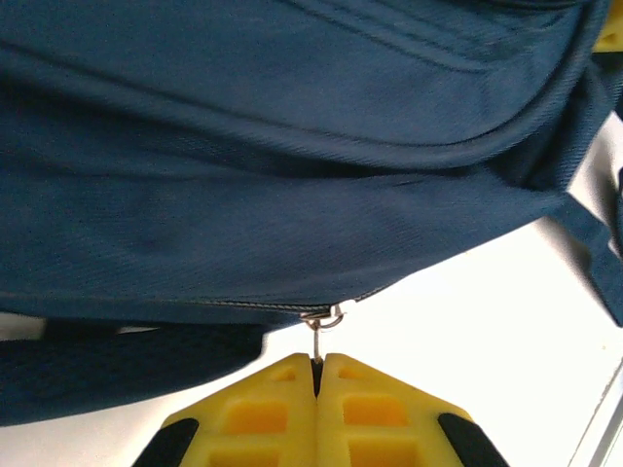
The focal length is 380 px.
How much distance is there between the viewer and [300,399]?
0.069 meters

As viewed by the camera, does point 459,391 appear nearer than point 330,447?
No

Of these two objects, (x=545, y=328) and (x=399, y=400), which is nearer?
(x=399, y=400)

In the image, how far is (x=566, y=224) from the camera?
7.96 inches

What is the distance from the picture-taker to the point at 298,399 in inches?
2.73

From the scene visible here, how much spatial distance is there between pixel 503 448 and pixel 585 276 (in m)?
0.105

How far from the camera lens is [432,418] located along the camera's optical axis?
0.204 ft

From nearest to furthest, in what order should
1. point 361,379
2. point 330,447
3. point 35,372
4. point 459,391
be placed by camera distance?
point 330,447 < point 361,379 < point 35,372 < point 459,391

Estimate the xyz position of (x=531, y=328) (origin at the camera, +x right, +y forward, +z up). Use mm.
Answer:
(116, 200, -50)

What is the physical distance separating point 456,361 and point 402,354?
0.098ft

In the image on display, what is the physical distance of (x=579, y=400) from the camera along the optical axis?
0.205 m

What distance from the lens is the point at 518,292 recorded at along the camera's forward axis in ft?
0.654

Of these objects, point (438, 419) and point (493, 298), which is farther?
point (493, 298)

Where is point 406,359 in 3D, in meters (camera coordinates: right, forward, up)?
(0.043, 0.175, -0.058)

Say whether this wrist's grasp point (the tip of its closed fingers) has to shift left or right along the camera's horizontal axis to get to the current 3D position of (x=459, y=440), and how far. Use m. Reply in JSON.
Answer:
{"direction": "right", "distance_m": 0.020}

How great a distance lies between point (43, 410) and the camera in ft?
0.380

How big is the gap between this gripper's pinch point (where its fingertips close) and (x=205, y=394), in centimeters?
7.4

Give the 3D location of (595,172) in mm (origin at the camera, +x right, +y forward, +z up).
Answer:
(169, 225, 36)

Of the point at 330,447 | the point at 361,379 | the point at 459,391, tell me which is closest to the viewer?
the point at 330,447

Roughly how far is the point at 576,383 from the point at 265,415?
208 mm

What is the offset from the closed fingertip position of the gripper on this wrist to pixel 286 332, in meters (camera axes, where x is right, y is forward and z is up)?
(-0.012, 0.066, -0.007)

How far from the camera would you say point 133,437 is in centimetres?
13.8

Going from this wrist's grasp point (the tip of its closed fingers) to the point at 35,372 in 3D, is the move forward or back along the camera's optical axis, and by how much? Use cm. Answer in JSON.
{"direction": "forward", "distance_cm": 2.4}

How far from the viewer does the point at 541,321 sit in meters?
0.202

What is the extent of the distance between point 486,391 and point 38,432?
18.9 cm

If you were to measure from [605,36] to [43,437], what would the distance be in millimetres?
231

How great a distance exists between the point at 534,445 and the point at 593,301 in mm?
86
